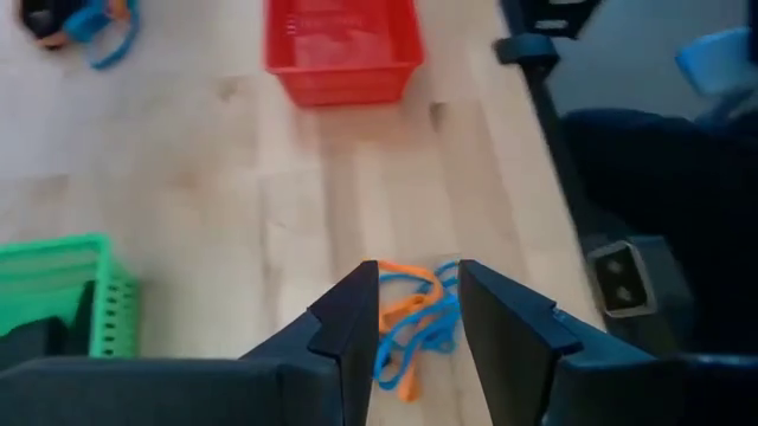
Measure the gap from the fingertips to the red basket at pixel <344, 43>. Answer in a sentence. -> The straight-line distance between the gripper tips and the red basket at pixel <344, 43> is 29.2 cm.
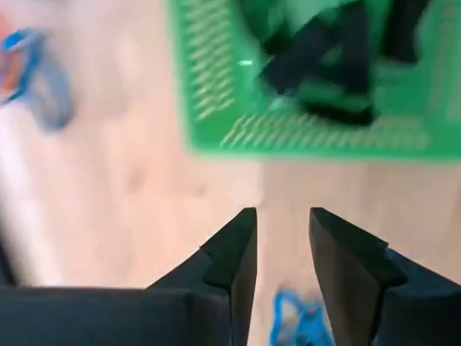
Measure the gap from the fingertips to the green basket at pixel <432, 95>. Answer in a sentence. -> The straight-line distance between the gripper tips and the green basket at pixel <432, 95> is 14.0 cm.
